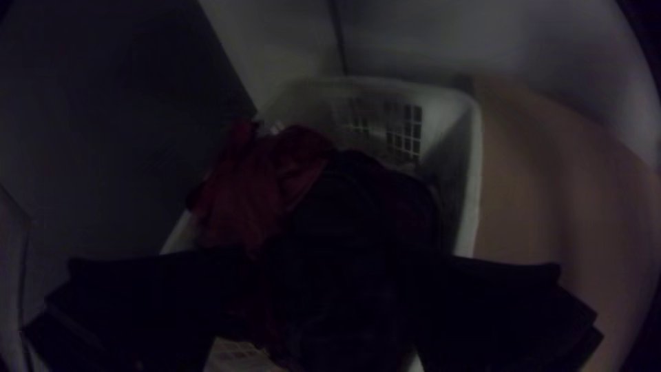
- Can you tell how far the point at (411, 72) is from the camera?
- ~0.587 m
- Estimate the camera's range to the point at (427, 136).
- ~0.424 m
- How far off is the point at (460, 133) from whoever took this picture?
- ~0.324 m
